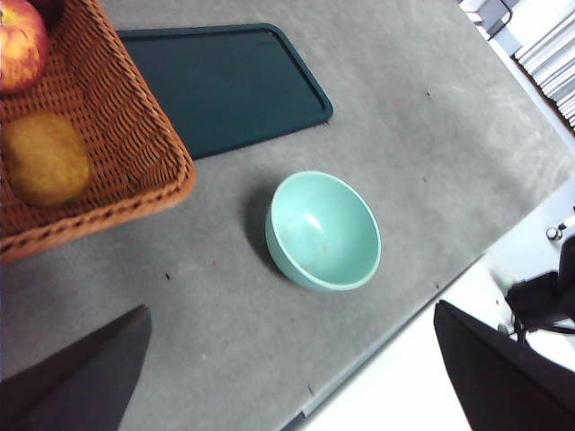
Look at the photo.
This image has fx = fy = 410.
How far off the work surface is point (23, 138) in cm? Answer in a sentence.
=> It's 5.7 cm up.
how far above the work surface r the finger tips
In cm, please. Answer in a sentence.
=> I'd estimate 23.1 cm.
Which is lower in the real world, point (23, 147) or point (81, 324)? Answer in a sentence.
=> Point (81, 324) is lower.
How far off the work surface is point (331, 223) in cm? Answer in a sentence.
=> Its height is 2.2 cm.
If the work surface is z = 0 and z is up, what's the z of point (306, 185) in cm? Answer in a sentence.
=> Its height is 4.5 cm.
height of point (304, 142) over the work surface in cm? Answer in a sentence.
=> It's 0.0 cm up.
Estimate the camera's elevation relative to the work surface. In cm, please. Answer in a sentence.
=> It's 33.8 cm up.
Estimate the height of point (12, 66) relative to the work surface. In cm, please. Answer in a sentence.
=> Its height is 5.9 cm.
